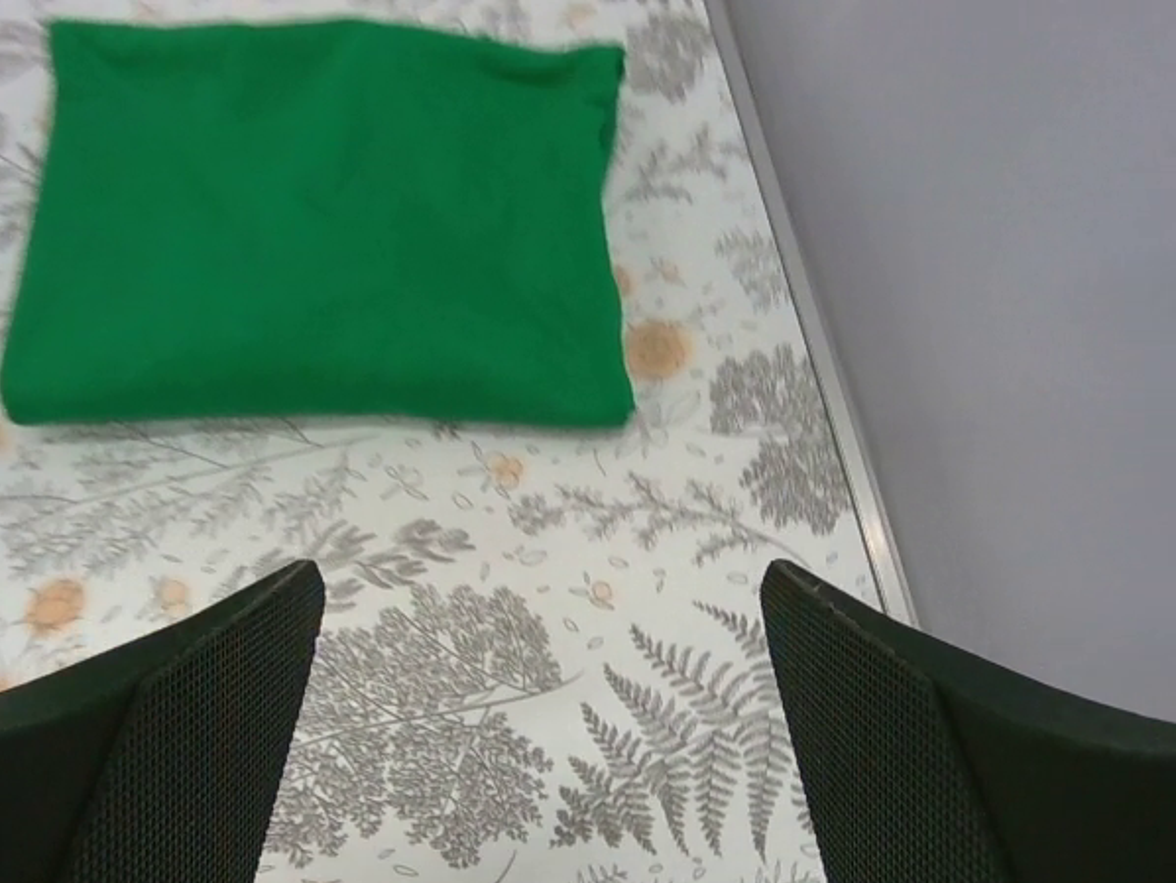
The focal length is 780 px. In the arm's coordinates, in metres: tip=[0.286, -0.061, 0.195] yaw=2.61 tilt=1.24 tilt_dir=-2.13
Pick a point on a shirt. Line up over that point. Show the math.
Shirt: at (327, 227)
Spot straight below the gripper: (514, 683)
Offset right in the picture ≈ -0.083 m
Offset up in the picture ≈ 0.181 m
Picture right, in the arm's axes = (cos(yaw), sin(yaw)) = (cos(2.61), sin(2.61)) = (-0.862, 0.507)
Picture up, in the arm's axes = (-sin(yaw), cos(yaw)) = (-0.507, -0.862)
Move = offset right × picture right + offset up × picture up = -0.083 × (-0.862, 0.507) + 0.181 × (-0.507, -0.862) = (-0.020, -0.198) m
Goal = tip + move = (0.286, -0.061) + (-0.020, -0.198) = (0.266, -0.259) m
Distance to move = √((-0.020)² + (-0.198)²) = 0.199 m
Lined up already (within 0.02 m)? 0.199 ≥ 0.02, so no
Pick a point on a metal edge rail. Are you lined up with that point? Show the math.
Metal edge rail: at (813, 335)
Spot straight below the gripper: (514, 683)
Offset right in the picture ≈ 0.140 m
Offset up in the picture ≈ 0.162 m
Picture right, in the arm's axes = (cos(yaw), sin(yaw)) = (cos(2.61), sin(2.61)) = (-0.862, 0.507)
Picture up, in the arm's axes = (-sin(yaw), cos(yaw)) = (-0.507, -0.862)
Move = offset right × picture right + offset up × picture up = 0.140 × (-0.862, 0.507) + 0.162 × (-0.507, -0.862) = (-0.203, -0.069) m
Goal = tip + move = (0.286, -0.061) + (-0.203, -0.069) = (0.083, -0.130) m
Distance to move = √((-0.203)² + (-0.069)²) = 0.214 m
Lined up (within 0.02 m)? 0.214 ≥ 0.02, so no
